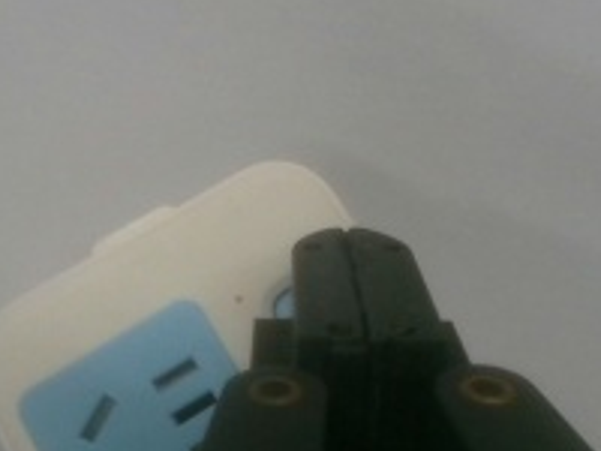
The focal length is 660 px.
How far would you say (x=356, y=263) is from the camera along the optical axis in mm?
91

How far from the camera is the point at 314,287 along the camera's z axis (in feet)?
0.280

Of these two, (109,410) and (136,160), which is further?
(136,160)

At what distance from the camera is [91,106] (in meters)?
0.148

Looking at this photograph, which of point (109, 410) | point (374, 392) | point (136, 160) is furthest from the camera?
point (136, 160)

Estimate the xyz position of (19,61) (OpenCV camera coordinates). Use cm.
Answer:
(-6.5, -3.8, 15.0)

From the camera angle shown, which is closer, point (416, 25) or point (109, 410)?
point (109, 410)

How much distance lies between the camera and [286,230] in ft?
0.378

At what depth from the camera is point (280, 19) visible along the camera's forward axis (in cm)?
15.7

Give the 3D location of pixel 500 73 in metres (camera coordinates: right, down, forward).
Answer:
(0.048, -0.036, 0.158)

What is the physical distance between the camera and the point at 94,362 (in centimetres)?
10.7

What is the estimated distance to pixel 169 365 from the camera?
108mm

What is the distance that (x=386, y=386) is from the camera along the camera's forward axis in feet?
0.254

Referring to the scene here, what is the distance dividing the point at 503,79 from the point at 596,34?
1.09 inches

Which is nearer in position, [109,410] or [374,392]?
[374,392]

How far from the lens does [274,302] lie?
0.111m

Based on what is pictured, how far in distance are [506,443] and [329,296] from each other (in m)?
0.029

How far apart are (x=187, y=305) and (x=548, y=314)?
0.268 ft

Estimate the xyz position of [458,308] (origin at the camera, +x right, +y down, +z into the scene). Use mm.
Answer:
(34, 18, 144)

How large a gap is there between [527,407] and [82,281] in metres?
0.075

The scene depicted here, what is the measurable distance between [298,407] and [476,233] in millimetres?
91

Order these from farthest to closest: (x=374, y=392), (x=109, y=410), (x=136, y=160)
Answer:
(x=136, y=160)
(x=109, y=410)
(x=374, y=392)
